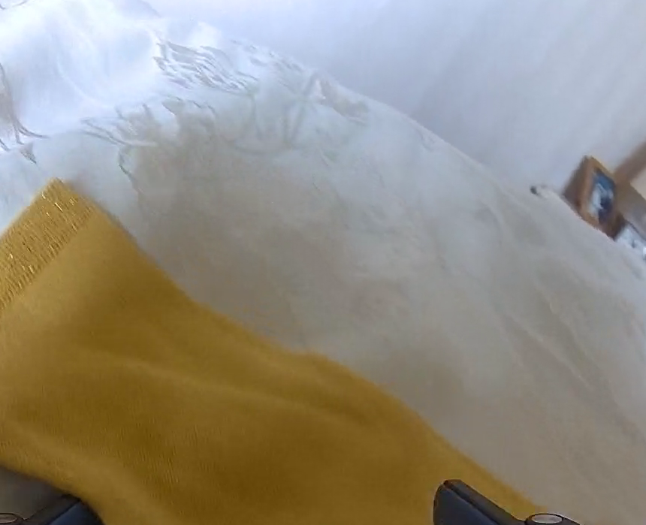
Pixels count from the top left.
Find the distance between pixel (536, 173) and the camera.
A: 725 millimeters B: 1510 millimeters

B

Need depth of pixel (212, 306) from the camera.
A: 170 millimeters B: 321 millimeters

A

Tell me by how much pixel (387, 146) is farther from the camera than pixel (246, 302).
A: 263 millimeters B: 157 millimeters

B

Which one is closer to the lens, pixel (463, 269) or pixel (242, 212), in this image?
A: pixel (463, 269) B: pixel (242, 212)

B

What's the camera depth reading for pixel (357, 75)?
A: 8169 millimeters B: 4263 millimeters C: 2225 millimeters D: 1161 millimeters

D

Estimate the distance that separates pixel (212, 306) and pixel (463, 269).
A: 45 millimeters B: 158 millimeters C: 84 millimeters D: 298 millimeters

B

